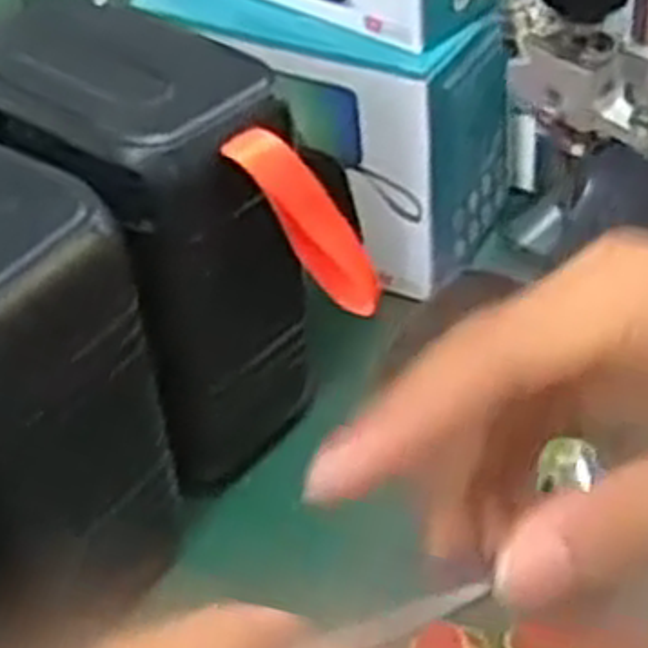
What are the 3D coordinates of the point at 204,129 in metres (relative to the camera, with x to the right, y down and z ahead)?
(-0.037, -0.061, 0.407)

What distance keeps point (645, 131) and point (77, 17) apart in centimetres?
20.8

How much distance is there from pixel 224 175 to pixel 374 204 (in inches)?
5.27

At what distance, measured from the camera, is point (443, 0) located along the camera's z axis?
1.656 ft

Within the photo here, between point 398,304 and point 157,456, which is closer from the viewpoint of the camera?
point 157,456

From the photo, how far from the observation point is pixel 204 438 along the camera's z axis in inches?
18.78

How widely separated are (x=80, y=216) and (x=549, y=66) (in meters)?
0.145

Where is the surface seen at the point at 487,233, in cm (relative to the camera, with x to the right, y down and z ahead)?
(7.4, -4.1, 58.4)

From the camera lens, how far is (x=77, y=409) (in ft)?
1.304

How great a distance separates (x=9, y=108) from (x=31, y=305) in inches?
3.64

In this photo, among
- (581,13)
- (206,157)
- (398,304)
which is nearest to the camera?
(581,13)

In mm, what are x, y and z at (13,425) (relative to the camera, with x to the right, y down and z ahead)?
(-88, 29, 383)

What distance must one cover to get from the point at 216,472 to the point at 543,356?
0.231 meters

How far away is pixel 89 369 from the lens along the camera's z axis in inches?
15.50

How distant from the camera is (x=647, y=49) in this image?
354 mm

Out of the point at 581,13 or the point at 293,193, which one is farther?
the point at 293,193

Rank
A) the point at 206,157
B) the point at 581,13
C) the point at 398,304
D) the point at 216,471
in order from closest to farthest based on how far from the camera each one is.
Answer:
the point at 581,13 < the point at 206,157 < the point at 216,471 < the point at 398,304

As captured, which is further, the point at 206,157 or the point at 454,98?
the point at 454,98

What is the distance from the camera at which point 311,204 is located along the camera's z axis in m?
0.418

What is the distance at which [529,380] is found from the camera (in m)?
0.286

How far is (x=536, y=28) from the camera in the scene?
15.32 inches

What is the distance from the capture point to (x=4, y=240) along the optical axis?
0.374 meters

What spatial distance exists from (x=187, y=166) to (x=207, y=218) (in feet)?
0.077
